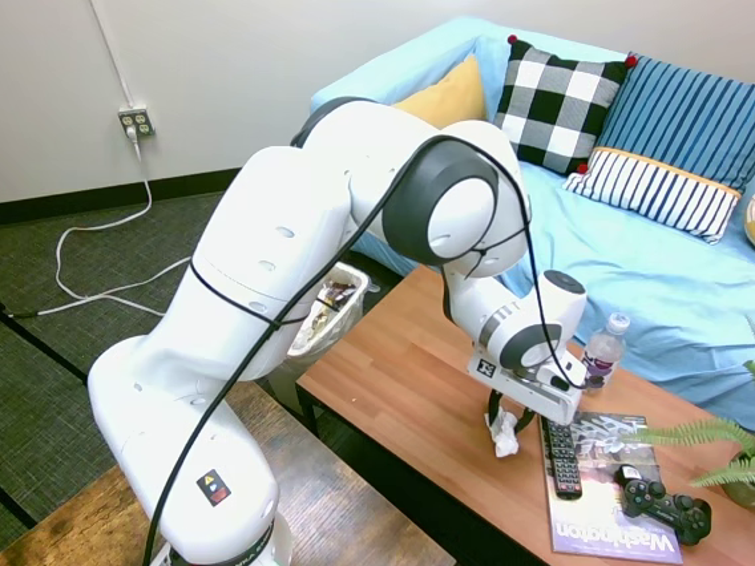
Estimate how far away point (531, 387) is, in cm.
87.8
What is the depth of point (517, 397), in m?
0.900
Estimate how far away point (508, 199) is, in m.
0.512
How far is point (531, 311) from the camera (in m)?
0.738
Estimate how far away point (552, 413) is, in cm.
87.0
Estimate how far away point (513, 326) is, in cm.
72.7
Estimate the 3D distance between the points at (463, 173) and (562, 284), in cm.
42.5
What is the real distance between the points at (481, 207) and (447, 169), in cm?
4.5
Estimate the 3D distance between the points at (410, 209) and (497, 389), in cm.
62.1
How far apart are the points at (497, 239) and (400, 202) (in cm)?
18.3
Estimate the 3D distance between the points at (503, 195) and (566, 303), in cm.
30.9
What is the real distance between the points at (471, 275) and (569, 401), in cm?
36.1
